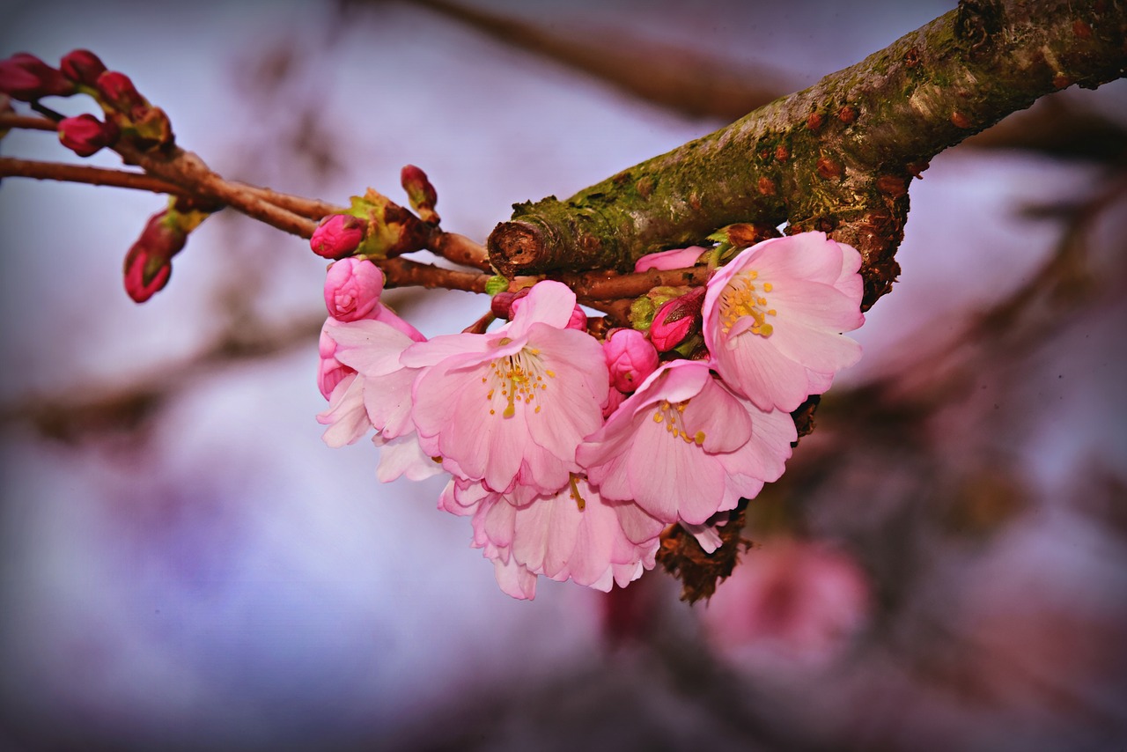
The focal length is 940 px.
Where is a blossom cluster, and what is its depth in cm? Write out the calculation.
Location: (592, 404)
Edges: (331, 445), (859, 354)
Size in the image = √((859 - 331)² + (445 - 354)²) = 536 px
Actual size ≈ 9.4 cm
Distance from the camera = focal length × actual size / size in the image = 940 × 9.4 / 536 = 16.5 cm
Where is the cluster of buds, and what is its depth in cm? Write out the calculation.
Location: (380, 224)
Edges: (313, 249), (438, 198)
Size in the image = √((438 - 313)² + (249 - 198)²) = 135 px
Actual size ≈ 2.9 cm
Distance from the camera = focal length × actual size / size in the image = 940 × 2.9 / 135 = 20.2 cm
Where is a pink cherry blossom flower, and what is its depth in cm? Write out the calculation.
Location: (511, 394)
Edges: (434, 455), (590, 336)
Size in the image = √((590 - 434)² + (455 - 336)²) = 196 px
Actual size ≈ 3.4 cm
Distance from the camera = focal length × actual size / size in the image = 940 × 3.4 / 196 = 16.3 cm
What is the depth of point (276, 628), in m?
0.29
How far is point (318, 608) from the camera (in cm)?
29.3
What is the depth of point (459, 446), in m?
0.16
